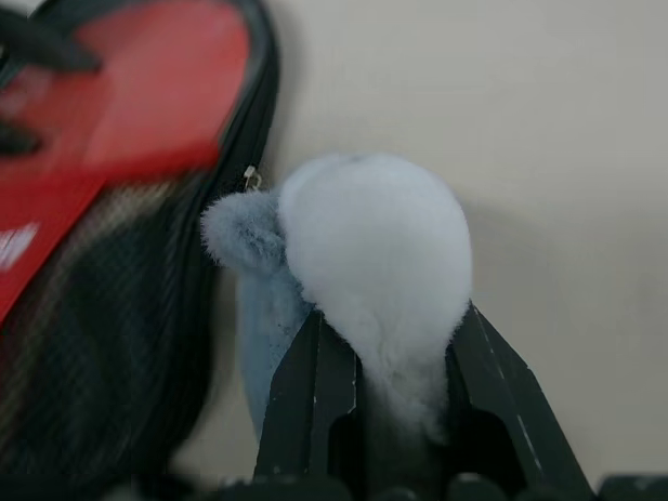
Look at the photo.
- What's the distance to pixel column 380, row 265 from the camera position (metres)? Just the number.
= 0.068
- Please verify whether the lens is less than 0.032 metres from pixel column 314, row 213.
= No.
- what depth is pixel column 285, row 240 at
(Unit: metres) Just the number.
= 0.087
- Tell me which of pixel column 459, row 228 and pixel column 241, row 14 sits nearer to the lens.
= pixel column 459, row 228
